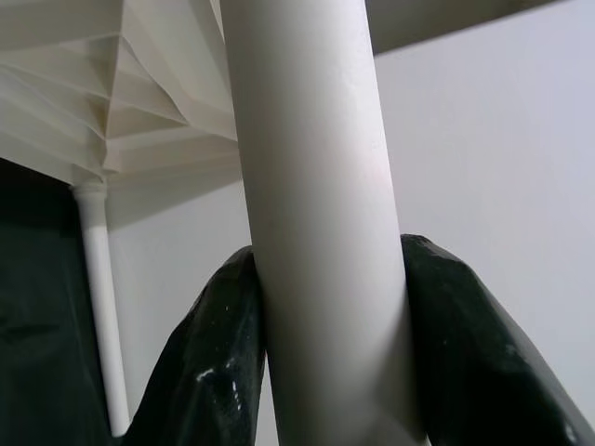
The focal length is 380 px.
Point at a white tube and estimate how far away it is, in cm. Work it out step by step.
Location: (319, 181)
Edges: (251, 228), (395, 209)
Size in pixels = sqrt((395 - 251)^2 + (228 - 209)^2) = 145 px
True size: about 2.9 cm
Depth = focal length * true size / size in pixels = 380 * 2.9 / 145 = 7.6 cm
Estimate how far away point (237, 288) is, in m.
0.07
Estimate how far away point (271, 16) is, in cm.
7.1
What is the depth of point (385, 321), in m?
0.07
